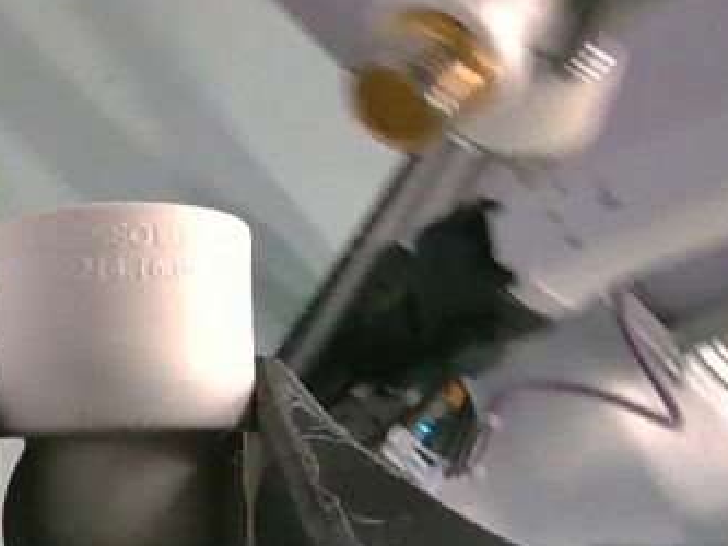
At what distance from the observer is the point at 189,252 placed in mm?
118

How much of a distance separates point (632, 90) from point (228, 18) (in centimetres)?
34.0

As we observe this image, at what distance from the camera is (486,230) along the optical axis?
57.0 centimetres

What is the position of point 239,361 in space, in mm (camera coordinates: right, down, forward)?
(-17, 12, 123)

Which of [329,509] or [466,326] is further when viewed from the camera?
[466,326]

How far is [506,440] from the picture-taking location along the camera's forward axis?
2.404 ft

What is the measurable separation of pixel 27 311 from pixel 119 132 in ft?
1.750

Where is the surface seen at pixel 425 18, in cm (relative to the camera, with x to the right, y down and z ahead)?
(0.9, -4.3, 16.3)

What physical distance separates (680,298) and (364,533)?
2.967 ft

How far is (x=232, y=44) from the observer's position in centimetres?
74.0

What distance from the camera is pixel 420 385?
2.091 feet

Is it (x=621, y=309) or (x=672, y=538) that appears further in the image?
(x=621, y=309)

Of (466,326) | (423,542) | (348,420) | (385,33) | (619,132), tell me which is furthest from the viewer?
(619,132)

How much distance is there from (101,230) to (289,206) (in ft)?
1.933

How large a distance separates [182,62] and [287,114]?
0.096 m

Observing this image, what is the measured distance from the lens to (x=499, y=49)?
0.166 m

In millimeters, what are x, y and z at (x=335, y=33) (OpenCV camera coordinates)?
(-30, -224, 894)

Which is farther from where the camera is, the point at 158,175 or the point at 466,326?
the point at 158,175

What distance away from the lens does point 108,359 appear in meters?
0.111

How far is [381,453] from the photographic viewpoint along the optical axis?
2.097ft

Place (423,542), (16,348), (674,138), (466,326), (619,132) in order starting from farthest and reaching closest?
(619,132), (466,326), (674,138), (16,348), (423,542)

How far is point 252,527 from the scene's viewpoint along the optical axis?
12.2 cm

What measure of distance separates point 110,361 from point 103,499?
0.018m
